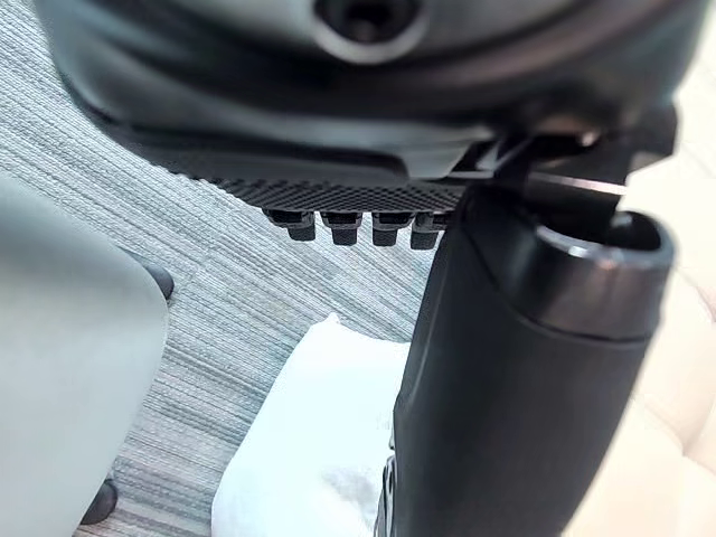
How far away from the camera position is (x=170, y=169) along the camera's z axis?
6.0 cm

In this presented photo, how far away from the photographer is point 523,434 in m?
0.051

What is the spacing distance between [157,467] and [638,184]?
767 mm

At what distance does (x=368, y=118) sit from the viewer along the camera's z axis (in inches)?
1.80

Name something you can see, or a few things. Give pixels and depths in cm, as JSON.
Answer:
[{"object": "white cushion", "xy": [303, 449], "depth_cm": 35.0}]

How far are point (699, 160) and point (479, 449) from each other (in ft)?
1.987

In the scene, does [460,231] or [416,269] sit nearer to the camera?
[460,231]

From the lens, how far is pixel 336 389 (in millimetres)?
366

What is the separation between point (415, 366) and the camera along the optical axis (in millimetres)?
68

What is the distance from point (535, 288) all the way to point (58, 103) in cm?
66.1

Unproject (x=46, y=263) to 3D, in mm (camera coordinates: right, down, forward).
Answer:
(-125, -9, 127)

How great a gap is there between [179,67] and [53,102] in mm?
623

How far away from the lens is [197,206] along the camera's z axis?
525 millimetres

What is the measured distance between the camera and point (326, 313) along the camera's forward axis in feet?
2.008

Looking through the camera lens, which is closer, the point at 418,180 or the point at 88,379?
the point at 418,180

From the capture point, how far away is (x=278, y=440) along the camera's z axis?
1.321 ft

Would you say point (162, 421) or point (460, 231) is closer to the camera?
point (460, 231)

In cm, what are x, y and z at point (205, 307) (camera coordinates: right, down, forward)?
(-26.3, 3.4, 52.6)
